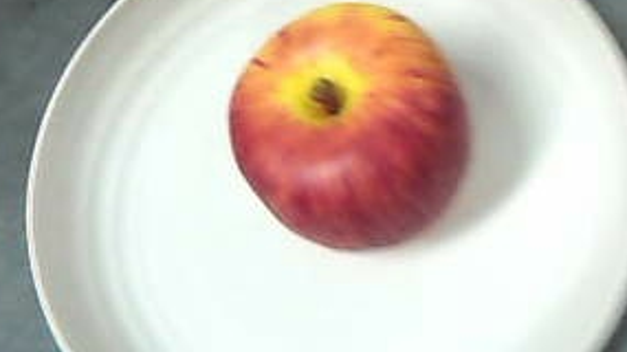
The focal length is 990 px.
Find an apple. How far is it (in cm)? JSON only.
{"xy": [350, 135], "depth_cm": 27.2}
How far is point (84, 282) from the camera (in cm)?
33.6
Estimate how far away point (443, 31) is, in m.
0.35
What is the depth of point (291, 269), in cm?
34.0
